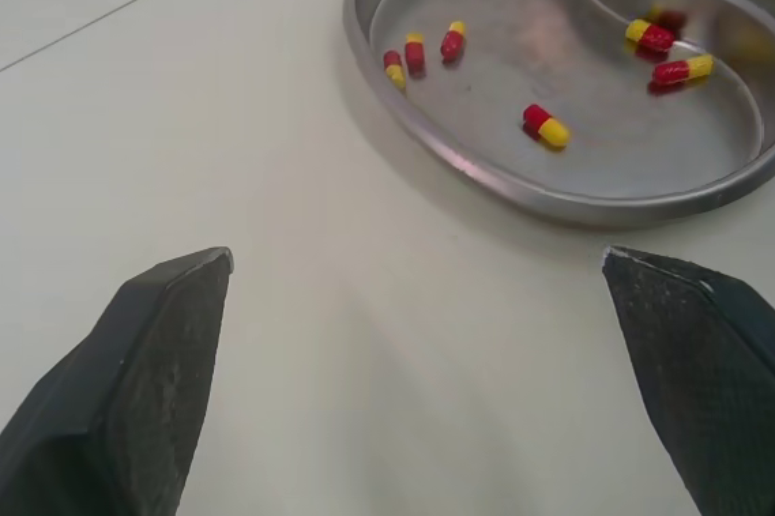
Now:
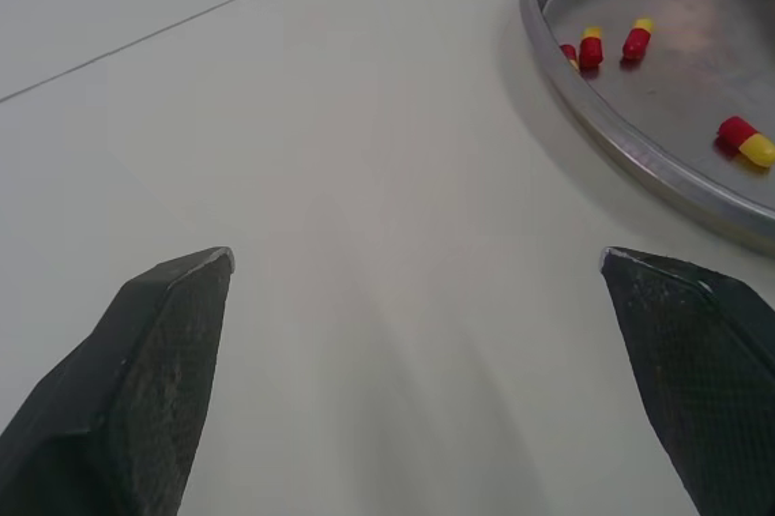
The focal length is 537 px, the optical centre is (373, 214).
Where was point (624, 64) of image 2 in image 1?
[445, 64]
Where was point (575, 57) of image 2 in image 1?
[400, 62]
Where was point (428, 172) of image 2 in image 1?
[277, 187]
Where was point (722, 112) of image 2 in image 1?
[525, 100]
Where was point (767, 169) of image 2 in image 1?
[563, 148]
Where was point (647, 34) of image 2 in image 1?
[460, 36]
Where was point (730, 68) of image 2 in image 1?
[533, 59]
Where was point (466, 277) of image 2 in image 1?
[317, 281]
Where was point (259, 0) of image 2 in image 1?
[104, 30]
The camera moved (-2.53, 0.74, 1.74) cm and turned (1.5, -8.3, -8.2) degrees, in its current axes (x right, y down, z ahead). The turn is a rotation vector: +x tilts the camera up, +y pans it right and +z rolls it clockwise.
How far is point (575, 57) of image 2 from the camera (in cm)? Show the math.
Same point in image 1: (400, 62)
Lens distortion: small
Without the rotation = (400, 62) rotated by (-1.5, 8.3, 8.2) degrees = (499, 85)
Disparity in x = 499 - 575 = -76 px
Pixels from centre = 499 - 373 = 126 px
Depth = (focal length * move right - pixels from centre * move ahead) / disparity = (537 * (-2.53) - 126 * 1.74) / (-76) = (-1358.61 - 219.24) / (-76) = -1577.85 / (-76) = 20.8 cm
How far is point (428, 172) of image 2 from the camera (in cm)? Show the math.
Same point in image 1: (277, 187)
Lens distortion: small
Without the rotation = (277, 187) rotated by (-1.5, 8.3, 8.2) degrees = (359, 194)
Disparity in x = 359 - 428 = -69 px
Pixels from centre = 359 - 373 = -14 px
Depth = (focal length * move right - pixels from centre * move ahead) / disparity = (537 * (-2.53) - (-14) * 1.74) / (-69) = (-1358.61 - (-24.36)) / (-69) = -1334.25 / (-69) = 19.3 cm
